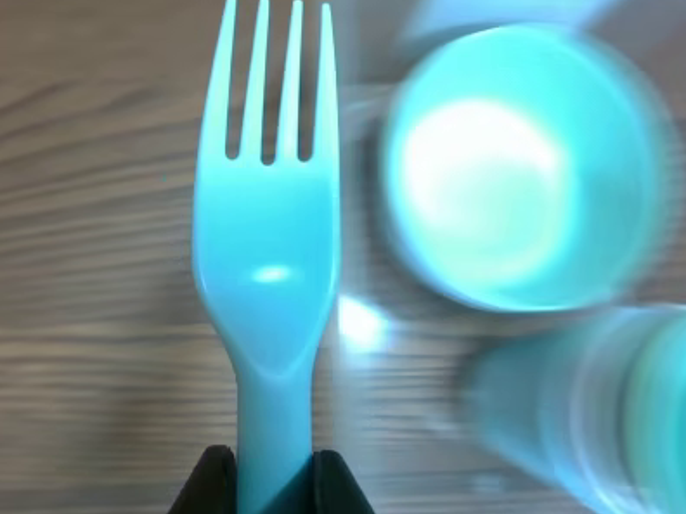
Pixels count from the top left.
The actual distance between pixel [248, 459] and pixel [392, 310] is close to 200 mm.
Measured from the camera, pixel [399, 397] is 277 mm away.
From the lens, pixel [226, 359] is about 261 mm away.
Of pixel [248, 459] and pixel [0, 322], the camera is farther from pixel [0, 322].
